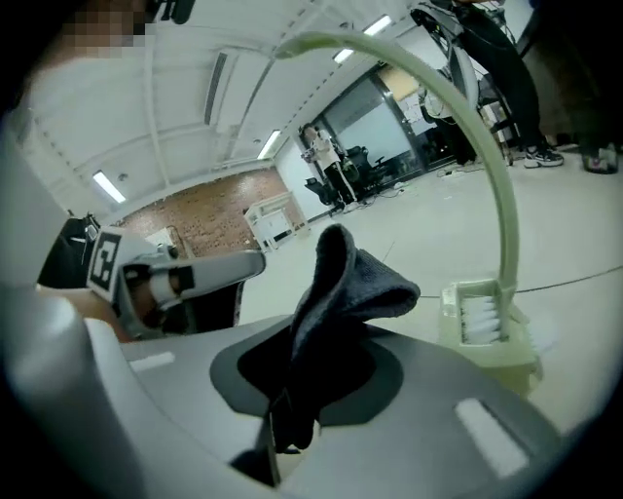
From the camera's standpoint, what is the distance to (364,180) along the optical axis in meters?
2.40

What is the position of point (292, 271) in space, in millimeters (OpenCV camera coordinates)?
(-105, 147, 774)

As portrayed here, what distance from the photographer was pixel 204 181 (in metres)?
3.31

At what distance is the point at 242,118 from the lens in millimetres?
2278

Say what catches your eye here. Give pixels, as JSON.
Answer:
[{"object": "brush handle", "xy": [492, 167]}, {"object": "cloth", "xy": [343, 278]}]

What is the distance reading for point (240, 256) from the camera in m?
0.12

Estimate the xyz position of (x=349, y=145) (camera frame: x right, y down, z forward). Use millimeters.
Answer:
(941, -2443, 3213)

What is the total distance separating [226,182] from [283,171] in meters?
1.94

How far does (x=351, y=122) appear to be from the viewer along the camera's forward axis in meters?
2.87

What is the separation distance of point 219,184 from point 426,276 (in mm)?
4716

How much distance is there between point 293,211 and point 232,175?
7.273 ft

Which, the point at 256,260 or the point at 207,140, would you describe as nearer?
the point at 256,260

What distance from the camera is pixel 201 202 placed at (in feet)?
10.51

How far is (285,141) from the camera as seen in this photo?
13.389ft

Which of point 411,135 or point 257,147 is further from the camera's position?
point 257,147

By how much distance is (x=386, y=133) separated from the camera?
2.51m

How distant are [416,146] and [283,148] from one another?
12.329ft

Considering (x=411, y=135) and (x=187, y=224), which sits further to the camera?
(x=187, y=224)
